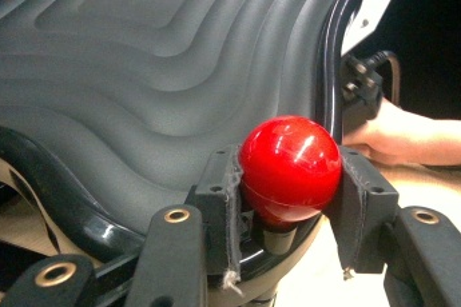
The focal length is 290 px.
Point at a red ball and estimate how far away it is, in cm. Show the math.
Location: (290, 166)
Opposite edges: (255, 129), (328, 202)
Size in the image = sqrt((328 - 255)**2 + (202 - 129)**2) = 103 px
Actual size ~ 3.2 cm
Depth = focal length * actual size / size in the image = 290 * 3.2 / 103 = 9.0 cm
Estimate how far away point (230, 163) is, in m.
0.095
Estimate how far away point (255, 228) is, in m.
0.100
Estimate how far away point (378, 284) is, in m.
0.221
